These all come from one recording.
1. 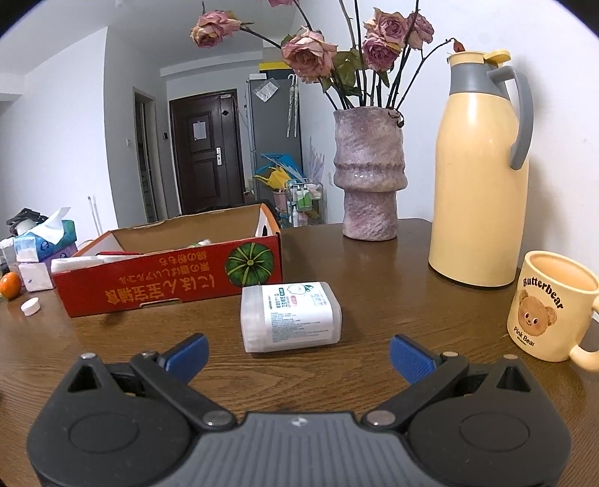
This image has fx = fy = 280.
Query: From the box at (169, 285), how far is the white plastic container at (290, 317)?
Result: roughly 0.17 meters
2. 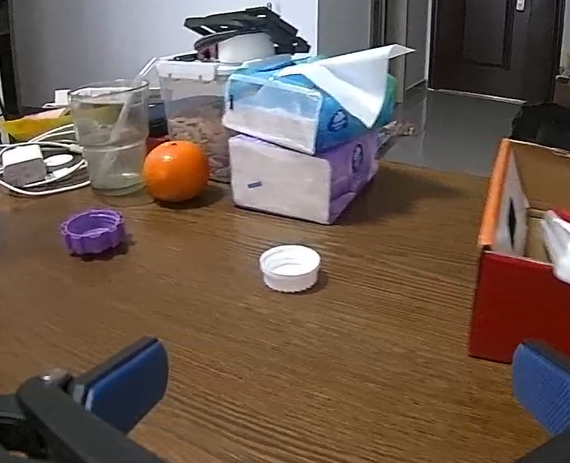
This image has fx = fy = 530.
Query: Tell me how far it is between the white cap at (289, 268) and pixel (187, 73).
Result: roughly 0.24 meters
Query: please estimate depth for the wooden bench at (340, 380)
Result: roughly 0.27 meters
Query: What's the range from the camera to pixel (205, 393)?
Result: roughly 0.27 meters
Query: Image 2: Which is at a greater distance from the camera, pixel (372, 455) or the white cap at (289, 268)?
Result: the white cap at (289, 268)
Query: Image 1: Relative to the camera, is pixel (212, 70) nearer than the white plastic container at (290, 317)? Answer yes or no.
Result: no
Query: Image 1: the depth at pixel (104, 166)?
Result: roughly 2.04 meters
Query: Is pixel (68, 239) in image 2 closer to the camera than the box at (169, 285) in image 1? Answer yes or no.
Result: no
